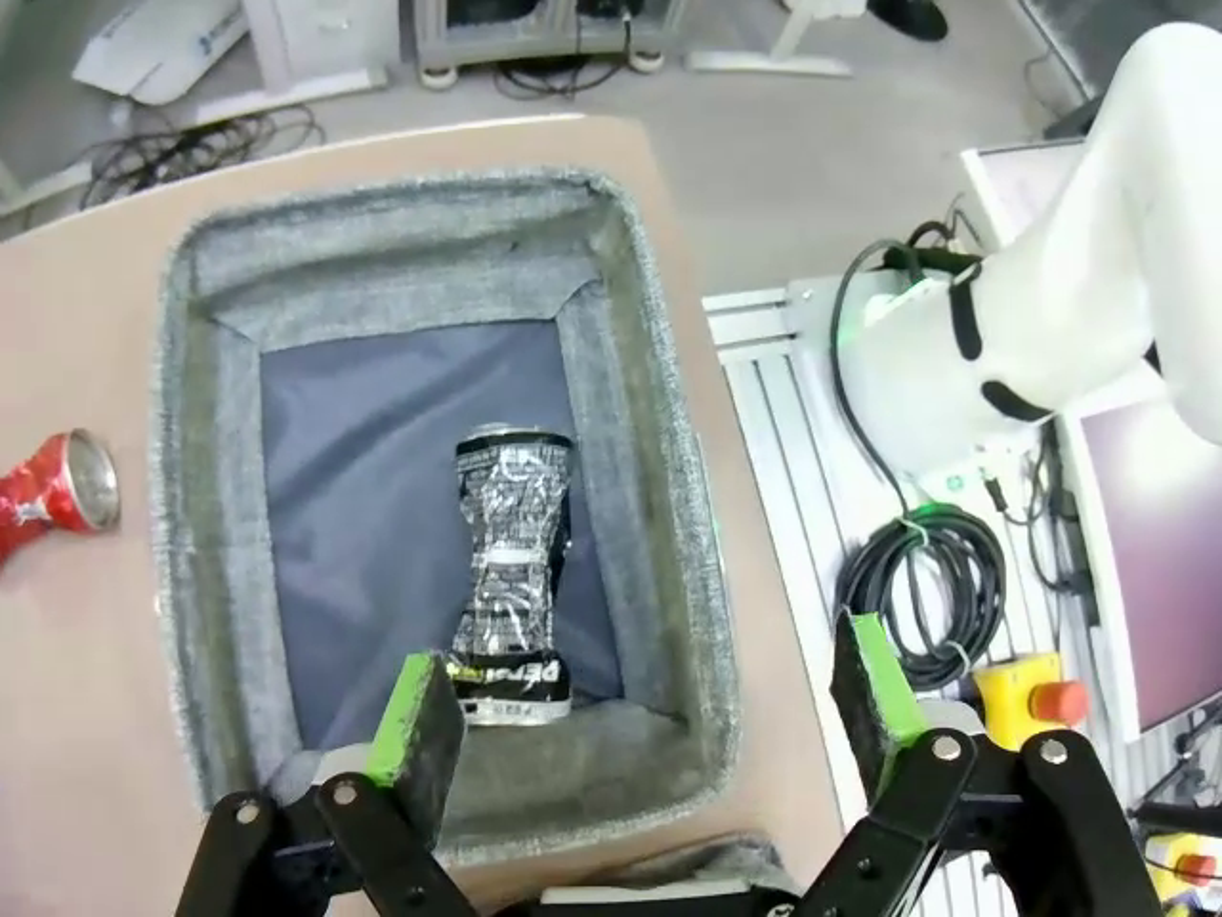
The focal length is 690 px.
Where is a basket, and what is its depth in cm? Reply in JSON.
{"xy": [653, 362], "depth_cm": 29.8}
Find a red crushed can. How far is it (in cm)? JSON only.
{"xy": [48, 499], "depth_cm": 25.4}
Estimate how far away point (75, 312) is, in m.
0.32
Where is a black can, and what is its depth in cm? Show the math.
Location: (512, 600)
Opposite edges: (509, 725), (511, 427)
Size in pixels = sqrt((511 - 509)^2 + (725 - 427)^2) = 298 px
True size: about 12.8 cm
Depth = focal length * true size / size in pixels = 690 * 12.8 / 298 = 29.6 cm
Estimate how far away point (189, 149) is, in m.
1.25
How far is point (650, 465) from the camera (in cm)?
33.1
